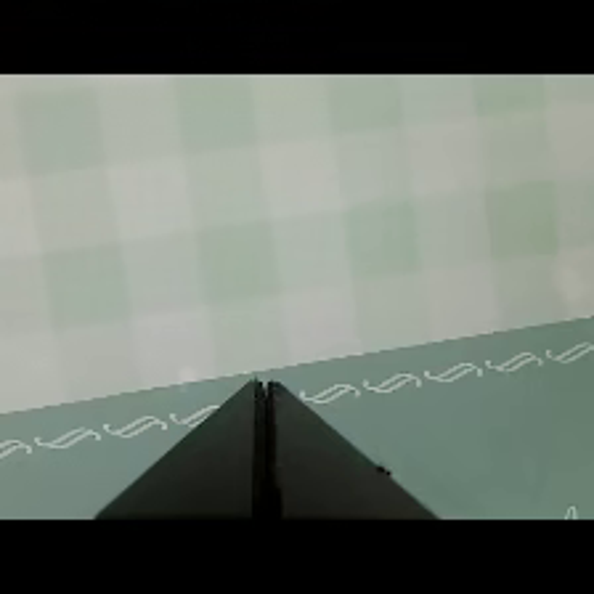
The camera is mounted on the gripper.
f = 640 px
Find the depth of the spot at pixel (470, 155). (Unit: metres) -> The camera is 0.335 metres from the spot at pixel (470, 155).
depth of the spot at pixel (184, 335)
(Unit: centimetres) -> The depth is 32.9 centimetres.
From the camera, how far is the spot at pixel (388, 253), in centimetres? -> It's 33.6 centimetres away.
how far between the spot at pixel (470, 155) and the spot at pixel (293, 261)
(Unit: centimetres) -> They're about 10.9 centimetres apart.
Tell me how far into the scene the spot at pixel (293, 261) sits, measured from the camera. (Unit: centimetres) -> The camera is 33.2 centimetres from the spot at pixel (293, 261).
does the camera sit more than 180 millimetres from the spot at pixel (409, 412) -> Yes
